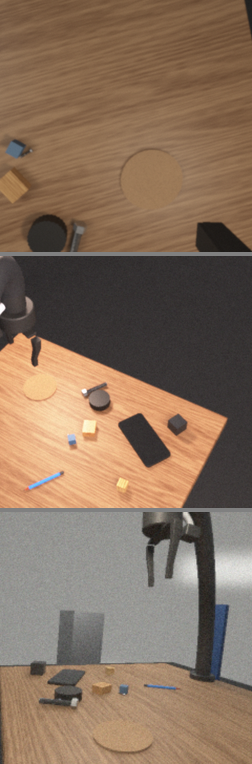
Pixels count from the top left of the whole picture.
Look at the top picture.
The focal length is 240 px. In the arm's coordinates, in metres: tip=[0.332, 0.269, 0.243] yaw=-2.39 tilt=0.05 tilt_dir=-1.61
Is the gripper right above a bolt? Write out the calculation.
Bolt: pixel (27, 153)
Spot straight below the gripper: (91, 134)
Gap right in the picture ≈ -0.097 m
Gap up in the picture ≈ -0.029 m
Picture right, in the arm's axes = (cos(yaw), sin(yaw)) = (cos(-2.39), sin(-2.39)) = (-0.731, -0.683)
Picture up, in the arm's axes = (-sin(yaw), cos(yaw)) = (0.683, -0.731)
Move = gap right * picture right + gap up * picture up = -0.097 * (-0.731, -0.683) + (-0.029) * (0.683, -0.731) = (0.051, 0.087) m
Target = tip + move = (0.332, 0.269) + (0.051, 0.087) = (0.383, 0.356) m
Distance to move = sqrt(0.051^2 + 0.087^2) = 0.101 m
Lined up (within 0.02 m)? 0.101 >= 0.02, so no
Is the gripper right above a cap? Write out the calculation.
Cap: pixel (47, 235)
Spot straight below the gripper: (91, 134)
Gap right in the picture ≈ -0.066 m
Gap up in the picture ≈ -0.154 m
Picture right, in the arm's axes = (cos(yaw), sin(yaw)) = (cos(-2.39), sin(-2.39)) = (-0.731, -0.683)
Picture up, in the arm's axes = (-sin(yaw), cos(yaw)) = (0.683, -0.731)
Move = gap right * picture right + gap up * picture up = -0.066 * (-0.731, -0.683) + (-0.154) * (0.683, -0.731) = (-0.057, 0.158) m
Target = tip + move = (0.332, 0.269) + (-0.057, 0.158) = (0.275, 0.427) m
Distance to move = sqrt((-0.057)^2 + 0.158^2) = 0.168 m
Lined up (within 0.02 m)? 0.168 >= 0.02, so no
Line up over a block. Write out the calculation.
Block: pixel (16, 148)
Spot straight below the gripper: (91, 134)
Gap right in the picture ≈ -0.110 m
Gap up in the picture ≈ -0.020 m
Picture right, in the arm's axes = (cos(yaw), sin(yaw)) = (cos(-2.39), sin(-2.39)) = (-0.731, -0.683)
Picture up, in the arm's axes = (-sin(yaw), cos(yaw)) = (0.683, -0.731)
Move = gap right * picture right + gap up * picture up = -0.110 * (-0.731, -0.683) + (-0.020) * (0.683, -0.731) = (0.067, 0.090) m
Target = tip + move = (0.332, 0.269) + (0.067, 0.090) = (0.399, 0.359) m
Distance to move = sqrt(0.067^2 + 0.090^2) = 0.112 m
Already lined up (within 0.02 m)? 0.112 >= 0.02, so no
